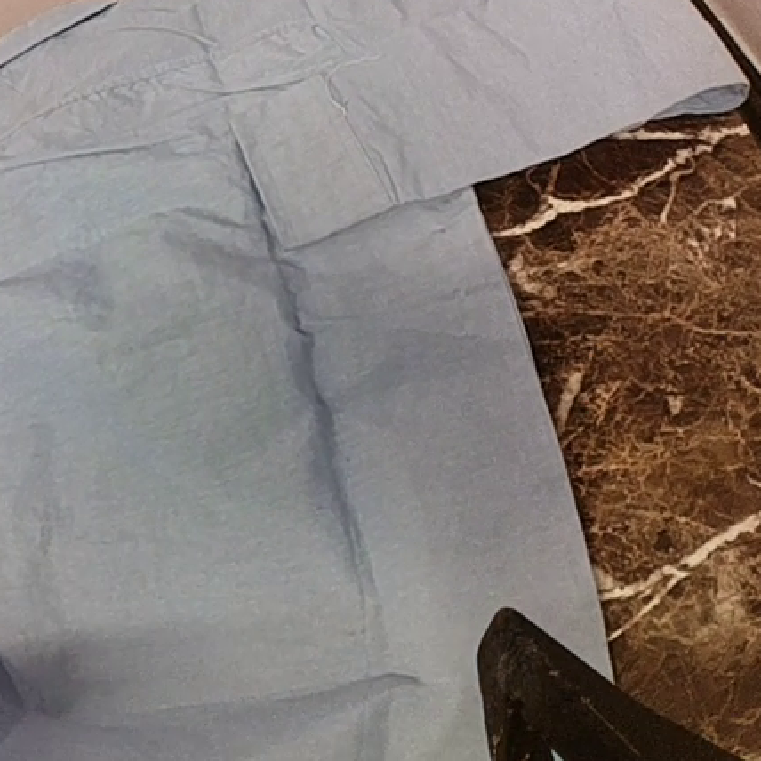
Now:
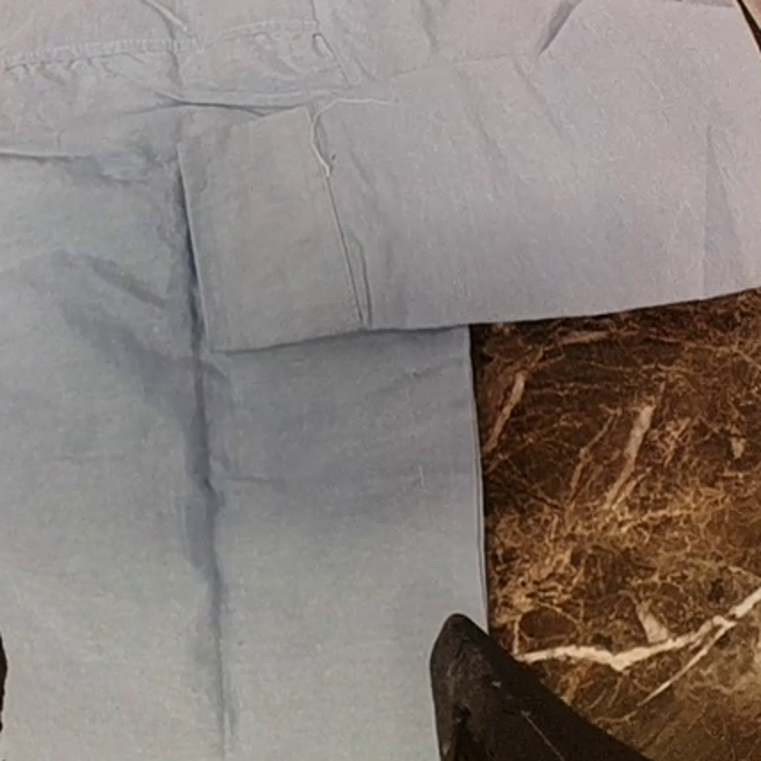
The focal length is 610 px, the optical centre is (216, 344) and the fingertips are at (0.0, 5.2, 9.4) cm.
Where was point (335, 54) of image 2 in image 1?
[331, 35]
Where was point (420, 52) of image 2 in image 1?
[394, 21]
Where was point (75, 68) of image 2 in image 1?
[137, 88]
